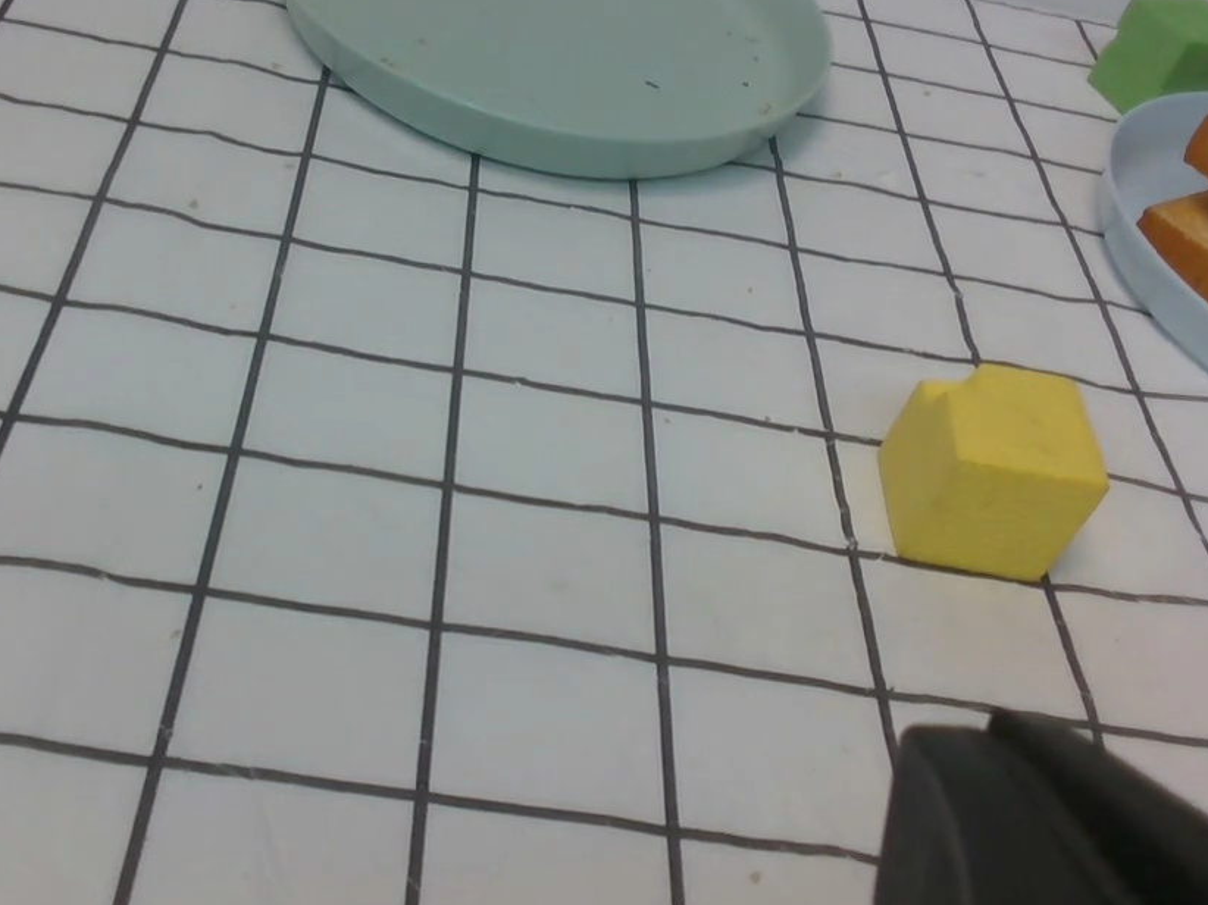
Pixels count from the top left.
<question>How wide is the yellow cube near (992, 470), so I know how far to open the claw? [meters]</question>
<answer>My estimate is 0.050m.</answer>
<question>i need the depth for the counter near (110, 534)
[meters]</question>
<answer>About 0.263m.</answer>
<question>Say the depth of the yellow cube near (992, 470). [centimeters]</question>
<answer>That's 28.2cm.</answer>
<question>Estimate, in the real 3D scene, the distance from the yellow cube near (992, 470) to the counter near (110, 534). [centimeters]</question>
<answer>roughly 18.3cm</answer>
